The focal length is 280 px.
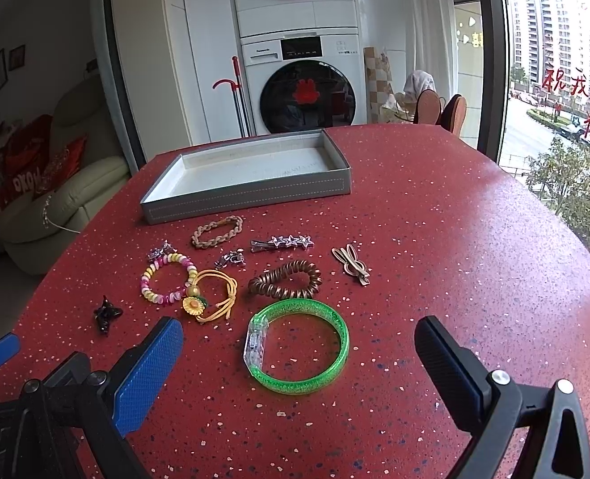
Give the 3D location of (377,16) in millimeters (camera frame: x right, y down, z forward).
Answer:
(459, -1246, 1109)

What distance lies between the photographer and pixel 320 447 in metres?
0.13

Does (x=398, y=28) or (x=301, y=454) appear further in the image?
(x=398, y=28)

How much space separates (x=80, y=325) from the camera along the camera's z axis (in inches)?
8.60

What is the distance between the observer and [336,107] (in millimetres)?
1310

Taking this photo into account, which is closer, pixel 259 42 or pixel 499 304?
pixel 499 304

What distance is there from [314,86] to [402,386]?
1.40 meters

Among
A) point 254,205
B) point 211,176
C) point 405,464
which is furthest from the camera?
point 211,176

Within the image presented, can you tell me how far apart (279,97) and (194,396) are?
4.590 ft

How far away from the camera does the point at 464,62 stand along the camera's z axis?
1.37 meters

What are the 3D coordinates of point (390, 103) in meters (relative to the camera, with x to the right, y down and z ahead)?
(0.431, -0.615, 1.080)

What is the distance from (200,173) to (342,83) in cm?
109.3

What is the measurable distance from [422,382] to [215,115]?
1515 mm

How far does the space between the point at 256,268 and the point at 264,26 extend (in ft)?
4.38

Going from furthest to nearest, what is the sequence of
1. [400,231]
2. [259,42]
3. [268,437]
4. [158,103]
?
[259,42] → [158,103] → [400,231] → [268,437]

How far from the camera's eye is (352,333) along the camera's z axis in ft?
0.63

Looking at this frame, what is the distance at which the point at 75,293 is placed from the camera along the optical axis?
0.860ft

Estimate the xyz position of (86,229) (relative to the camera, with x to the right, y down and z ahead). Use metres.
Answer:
(-0.376, -0.018, 0.393)

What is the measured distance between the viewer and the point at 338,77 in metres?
1.22

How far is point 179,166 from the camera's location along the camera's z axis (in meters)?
0.49

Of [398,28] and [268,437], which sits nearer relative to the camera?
[268,437]

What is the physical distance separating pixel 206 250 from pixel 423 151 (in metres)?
0.42

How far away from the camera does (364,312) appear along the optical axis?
207 millimetres
